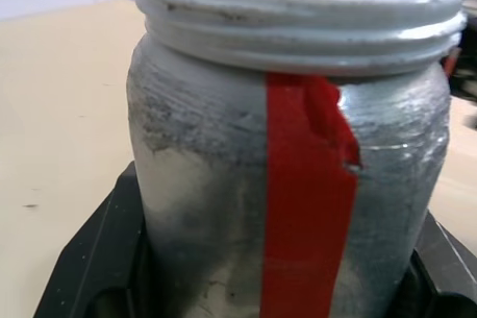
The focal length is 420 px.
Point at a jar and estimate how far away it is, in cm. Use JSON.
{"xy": [236, 150], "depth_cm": 5.4}
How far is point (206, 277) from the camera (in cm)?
6.0
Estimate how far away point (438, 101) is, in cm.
5.9
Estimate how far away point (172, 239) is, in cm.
6.1
